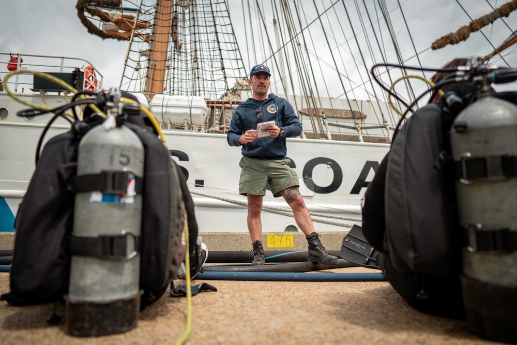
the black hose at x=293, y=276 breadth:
0.05 m
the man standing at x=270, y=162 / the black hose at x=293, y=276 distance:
1.08 m
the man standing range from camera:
3.61 m
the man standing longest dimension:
1.53 m
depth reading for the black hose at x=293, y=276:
2.78 m
